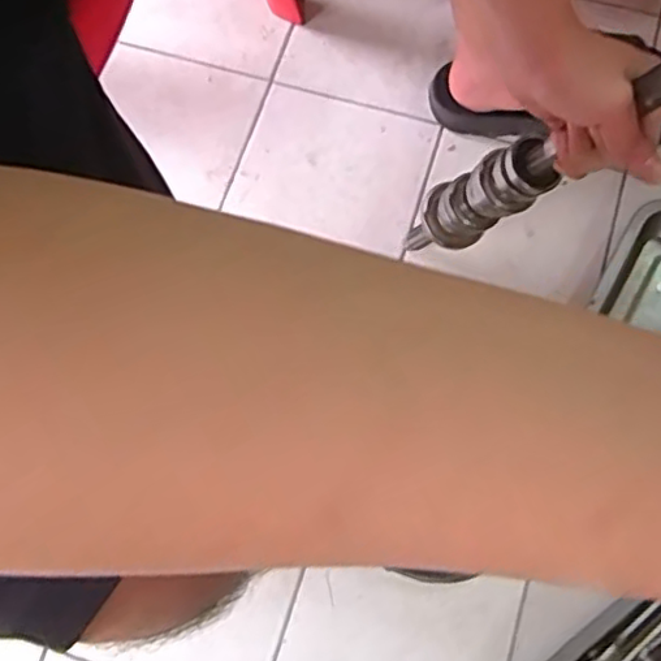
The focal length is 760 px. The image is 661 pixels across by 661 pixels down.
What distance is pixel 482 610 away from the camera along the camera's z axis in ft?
2.29

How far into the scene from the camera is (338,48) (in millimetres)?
850

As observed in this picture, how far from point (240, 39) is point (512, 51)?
531mm

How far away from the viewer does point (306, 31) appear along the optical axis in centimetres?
85.7

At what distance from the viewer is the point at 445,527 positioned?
0.15 metres

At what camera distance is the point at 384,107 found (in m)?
0.83

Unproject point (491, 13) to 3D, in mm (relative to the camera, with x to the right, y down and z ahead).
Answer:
(92, -181, 414)

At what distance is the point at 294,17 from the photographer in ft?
2.78

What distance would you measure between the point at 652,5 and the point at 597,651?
686 mm

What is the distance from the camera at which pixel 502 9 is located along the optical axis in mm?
399

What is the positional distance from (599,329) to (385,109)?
702 millimetres

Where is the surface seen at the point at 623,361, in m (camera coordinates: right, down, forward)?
(0.066, 0.007, 0.166)

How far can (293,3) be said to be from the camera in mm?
827

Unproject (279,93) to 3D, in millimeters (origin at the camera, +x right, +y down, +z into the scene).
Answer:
(-58, -273, 858)

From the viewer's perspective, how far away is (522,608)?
707mm
